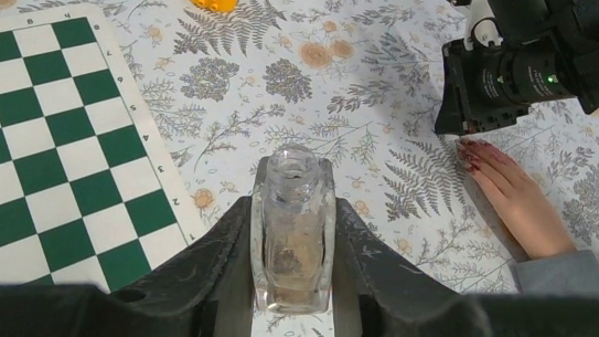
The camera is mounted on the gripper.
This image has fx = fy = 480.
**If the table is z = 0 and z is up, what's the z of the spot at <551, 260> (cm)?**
4.1

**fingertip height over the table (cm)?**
29.7

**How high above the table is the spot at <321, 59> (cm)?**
0.0

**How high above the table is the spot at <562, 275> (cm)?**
4.2

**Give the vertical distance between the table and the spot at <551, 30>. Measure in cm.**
21.5

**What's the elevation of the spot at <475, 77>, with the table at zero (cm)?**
11.6

